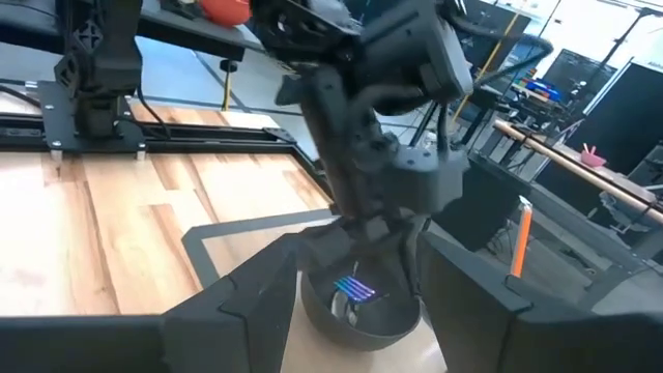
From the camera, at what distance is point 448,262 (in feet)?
0.269

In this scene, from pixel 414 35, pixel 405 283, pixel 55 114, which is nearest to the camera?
pixel 414 35

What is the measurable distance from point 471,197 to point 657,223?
0.977m

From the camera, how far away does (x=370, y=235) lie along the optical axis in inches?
10.54

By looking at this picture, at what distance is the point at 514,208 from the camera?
7.328 feet

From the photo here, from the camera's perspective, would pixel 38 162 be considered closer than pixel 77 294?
No

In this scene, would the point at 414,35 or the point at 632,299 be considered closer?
the point at 414,35

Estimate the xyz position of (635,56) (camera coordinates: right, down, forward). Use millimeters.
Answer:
(3139, -1346, 3405)

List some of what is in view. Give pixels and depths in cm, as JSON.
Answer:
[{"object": "bowl", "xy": [399, 321], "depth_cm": 39.5}]

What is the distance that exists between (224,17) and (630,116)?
165.08 inches

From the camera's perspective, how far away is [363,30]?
0.253 m

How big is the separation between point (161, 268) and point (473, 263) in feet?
1.286

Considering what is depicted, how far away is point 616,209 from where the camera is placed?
3.281m

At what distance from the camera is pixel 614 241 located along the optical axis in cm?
214.8

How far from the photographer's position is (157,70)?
113.13 inches

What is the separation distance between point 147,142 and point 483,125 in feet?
9.378

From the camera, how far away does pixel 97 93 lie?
0.467m

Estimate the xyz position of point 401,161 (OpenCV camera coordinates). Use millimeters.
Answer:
(54, -20, 250)
